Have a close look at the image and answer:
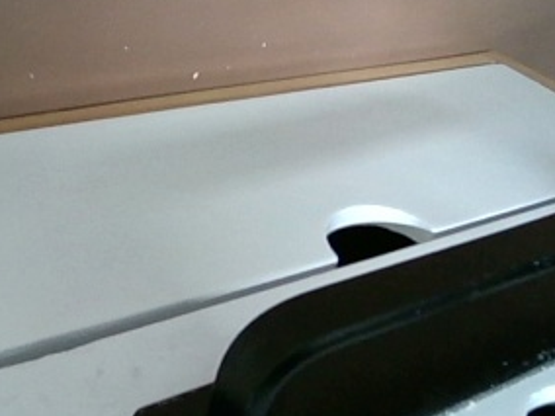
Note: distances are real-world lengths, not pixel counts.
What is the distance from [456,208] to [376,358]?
10.2cm

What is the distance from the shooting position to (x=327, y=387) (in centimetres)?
18.7

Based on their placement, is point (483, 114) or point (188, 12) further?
point (483, 114)

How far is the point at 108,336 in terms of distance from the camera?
0.658 ft

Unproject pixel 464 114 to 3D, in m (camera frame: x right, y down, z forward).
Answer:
(0.082, -0.042, 0.346)

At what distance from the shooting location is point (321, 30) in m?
0.334

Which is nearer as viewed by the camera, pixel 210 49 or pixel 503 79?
pixel 210 49

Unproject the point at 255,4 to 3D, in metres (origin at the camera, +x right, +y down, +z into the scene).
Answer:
(-0.009, -0.082, 0.304)

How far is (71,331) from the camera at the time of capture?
0.654ft

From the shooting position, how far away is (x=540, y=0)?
1.347 ft

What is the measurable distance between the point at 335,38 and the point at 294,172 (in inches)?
3.49

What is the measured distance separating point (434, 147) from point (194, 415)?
174 mm

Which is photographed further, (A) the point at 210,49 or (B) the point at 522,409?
(A) the point at 210,49

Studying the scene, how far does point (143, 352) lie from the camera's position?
19.9 cm

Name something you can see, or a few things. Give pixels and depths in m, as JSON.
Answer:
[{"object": "handle", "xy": [436, 340], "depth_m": 0.205}]

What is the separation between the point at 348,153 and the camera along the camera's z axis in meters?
0.299

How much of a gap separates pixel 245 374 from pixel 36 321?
65mm

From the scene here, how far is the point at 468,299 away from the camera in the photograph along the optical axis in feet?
0.647
